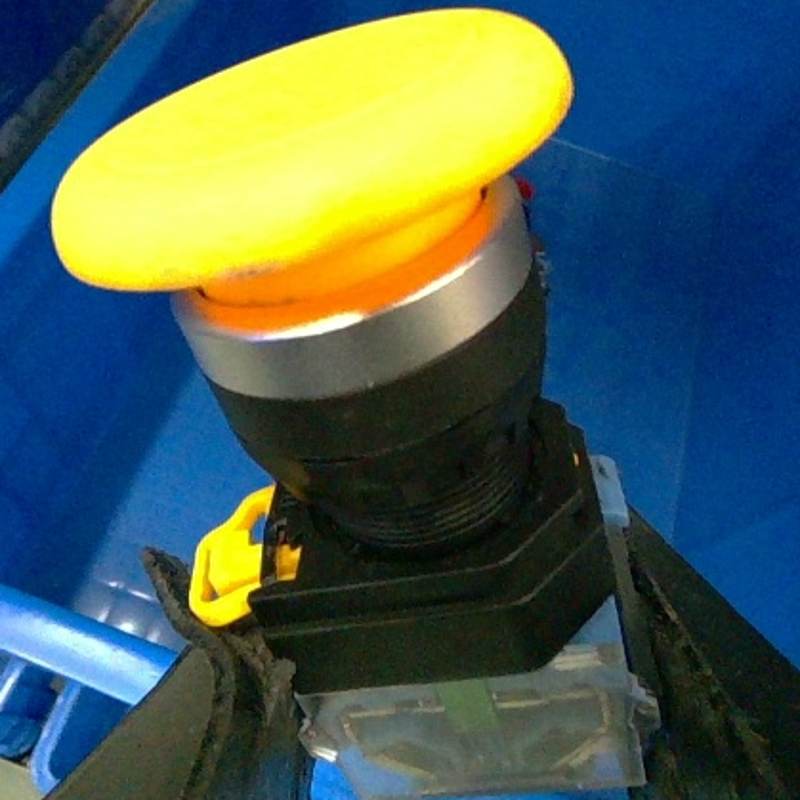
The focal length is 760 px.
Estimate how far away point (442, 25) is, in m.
0.069
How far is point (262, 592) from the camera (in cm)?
7.7
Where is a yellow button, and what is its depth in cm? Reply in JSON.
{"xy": [327, 161], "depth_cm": 5.7}
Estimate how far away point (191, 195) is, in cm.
5.8
